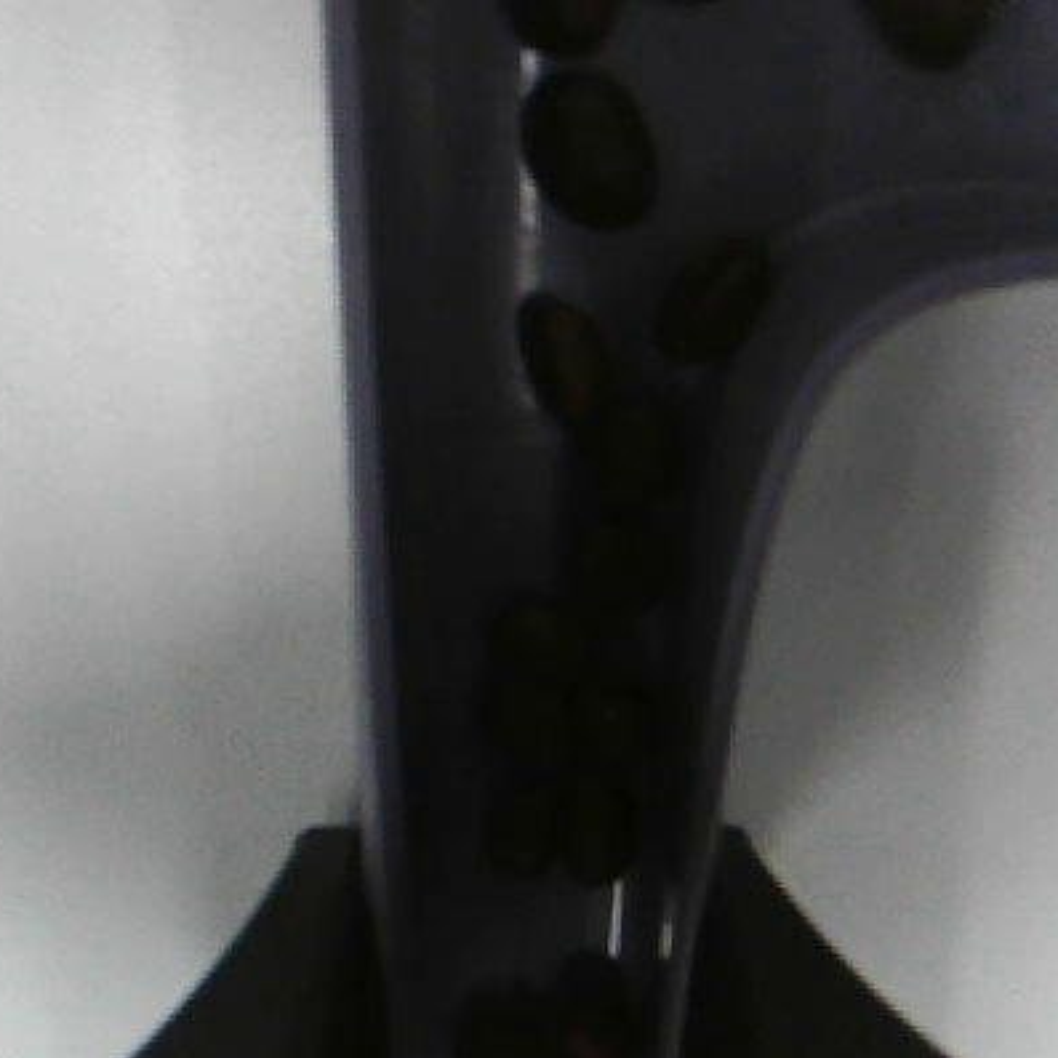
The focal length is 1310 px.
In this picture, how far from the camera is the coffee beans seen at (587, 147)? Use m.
about 0.106 m

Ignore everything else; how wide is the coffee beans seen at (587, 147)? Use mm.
about 11 mm

